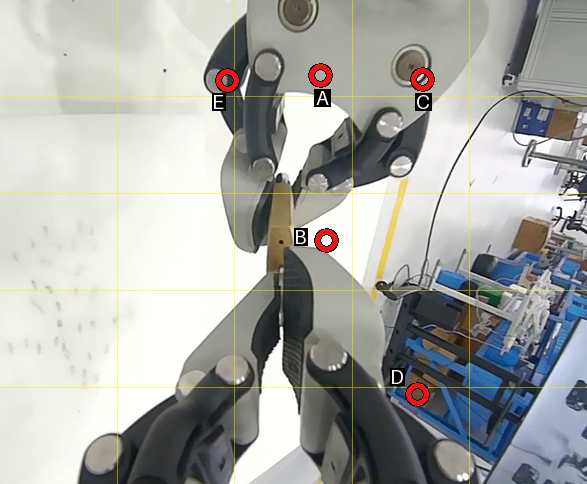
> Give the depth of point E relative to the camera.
123 mm
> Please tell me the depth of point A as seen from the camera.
114 mm
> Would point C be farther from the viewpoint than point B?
no
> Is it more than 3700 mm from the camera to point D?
no
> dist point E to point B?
360 mm
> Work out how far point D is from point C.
3263 mm
